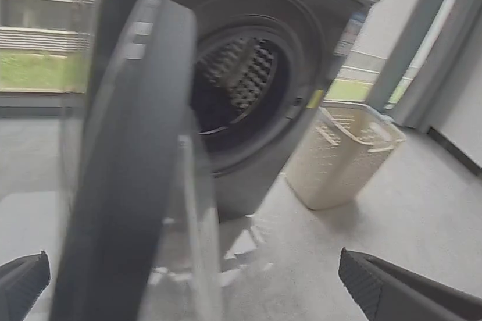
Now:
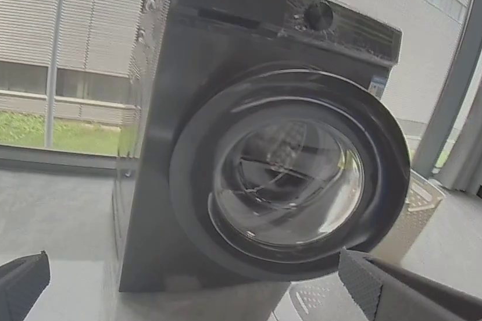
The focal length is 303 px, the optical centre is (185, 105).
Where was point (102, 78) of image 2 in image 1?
[48, 4]
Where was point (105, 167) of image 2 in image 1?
[49, 106]
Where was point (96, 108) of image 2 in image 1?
[43, 36]
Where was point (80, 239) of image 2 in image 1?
[27, 190]
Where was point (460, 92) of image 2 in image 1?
[419, 34]
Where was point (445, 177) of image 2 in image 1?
[397, 114]
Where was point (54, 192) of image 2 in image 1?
out of view
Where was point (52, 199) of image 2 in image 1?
out of view
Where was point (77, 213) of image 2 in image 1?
[23, 161]
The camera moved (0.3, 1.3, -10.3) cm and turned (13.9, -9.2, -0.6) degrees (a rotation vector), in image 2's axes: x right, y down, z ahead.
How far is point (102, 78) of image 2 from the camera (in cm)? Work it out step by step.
In image 1: (48, 4)
Lens distortion: too large to triangulate
Estimated depth ≈ 115.8 cm
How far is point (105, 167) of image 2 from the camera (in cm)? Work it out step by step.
In image 1: (49, 106)
Lens distortion: too large to triangulate
Estimated depth ≈ 123.3 cm
